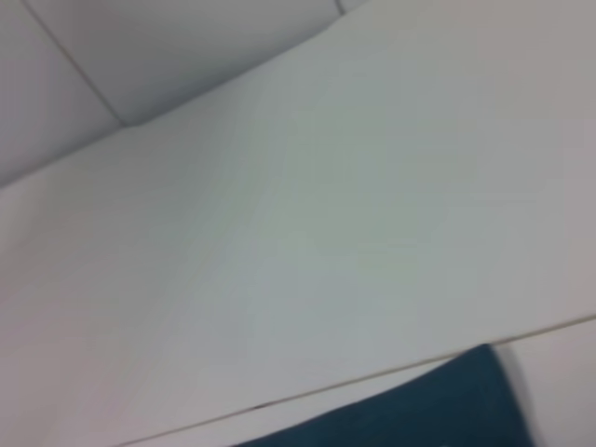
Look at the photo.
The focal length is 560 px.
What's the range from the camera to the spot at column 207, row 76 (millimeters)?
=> About 882 millimeters.
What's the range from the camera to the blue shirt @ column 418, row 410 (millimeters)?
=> About 318 millimeters.
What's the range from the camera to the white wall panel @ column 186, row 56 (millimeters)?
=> About 862 millimeters.
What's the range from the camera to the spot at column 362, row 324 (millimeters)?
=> About 388 millimeters.
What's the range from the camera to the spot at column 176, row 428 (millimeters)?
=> About 399 millimeters.
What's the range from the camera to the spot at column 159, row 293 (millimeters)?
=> About 536 millimeters.
